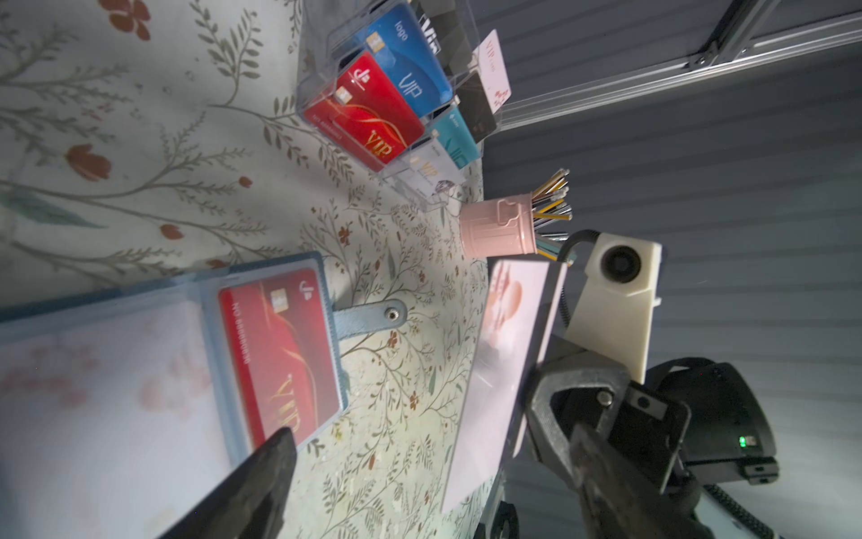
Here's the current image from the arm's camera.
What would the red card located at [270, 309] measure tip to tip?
0.087 m or so.

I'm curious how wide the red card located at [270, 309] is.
Best guess: 0.054 m.

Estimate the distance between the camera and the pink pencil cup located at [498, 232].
0.475 m from the camera.

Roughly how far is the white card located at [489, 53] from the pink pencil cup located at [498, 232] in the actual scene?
It's about 0.244 m.

